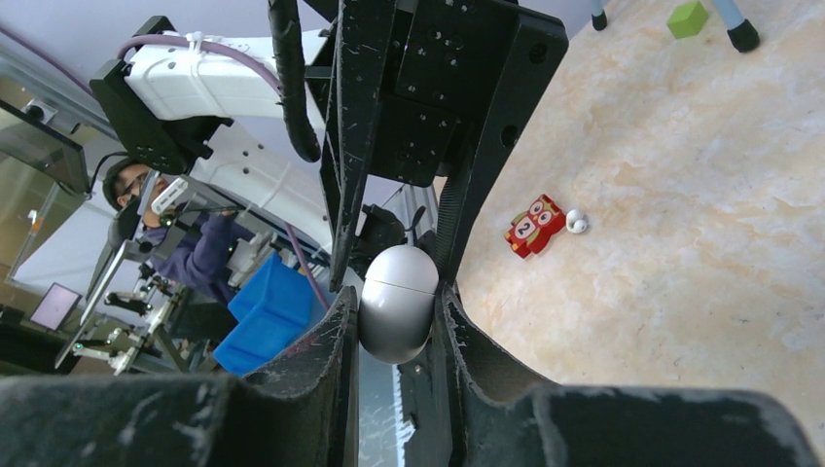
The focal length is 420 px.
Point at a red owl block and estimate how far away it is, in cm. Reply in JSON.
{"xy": [537, 224], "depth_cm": 48.0}
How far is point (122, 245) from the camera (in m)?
0.682
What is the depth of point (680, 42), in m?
0.477
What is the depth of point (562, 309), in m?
0.416
